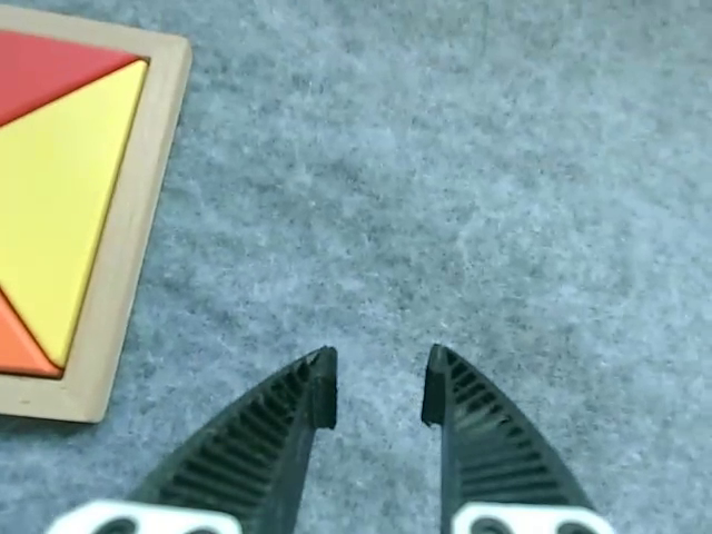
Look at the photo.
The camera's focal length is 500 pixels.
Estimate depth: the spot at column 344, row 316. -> approx. 16 centimetres
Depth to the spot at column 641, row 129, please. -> approx. 20 centimetres
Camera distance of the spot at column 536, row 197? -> approx. 18 centimetres
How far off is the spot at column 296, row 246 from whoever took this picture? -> approx. 16 centimetres
